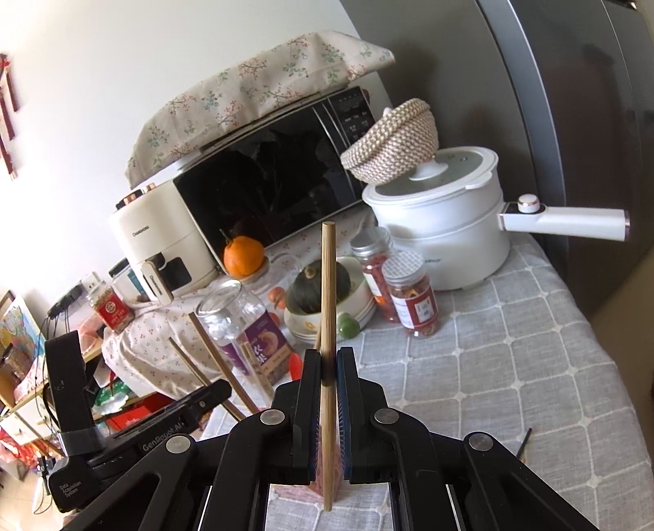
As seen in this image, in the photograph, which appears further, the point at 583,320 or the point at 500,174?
the point at 500,174

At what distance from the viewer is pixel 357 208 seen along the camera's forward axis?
72.4cm

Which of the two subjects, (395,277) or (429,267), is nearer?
(395,277)

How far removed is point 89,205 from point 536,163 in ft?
4.28

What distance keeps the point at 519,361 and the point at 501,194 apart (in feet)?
0.86

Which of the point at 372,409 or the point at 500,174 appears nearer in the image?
the point at 372,409

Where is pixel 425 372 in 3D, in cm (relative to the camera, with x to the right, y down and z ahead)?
(13.0, 13.1, 37.7)

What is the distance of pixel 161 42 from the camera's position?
65.4 centimetres

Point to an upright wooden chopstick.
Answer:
(328, 294)

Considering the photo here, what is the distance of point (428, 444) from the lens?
0.218 feet

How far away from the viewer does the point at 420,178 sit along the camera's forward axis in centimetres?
45.2

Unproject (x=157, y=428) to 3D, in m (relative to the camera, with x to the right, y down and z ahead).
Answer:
(-0.104, 0.093, 0.144)

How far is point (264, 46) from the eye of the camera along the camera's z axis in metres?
0.74

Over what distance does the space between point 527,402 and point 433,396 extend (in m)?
0.12

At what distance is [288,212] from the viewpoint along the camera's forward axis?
66.0 centimetres

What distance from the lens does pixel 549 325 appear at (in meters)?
0.33

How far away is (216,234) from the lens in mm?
640

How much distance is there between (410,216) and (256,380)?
344 millimetres
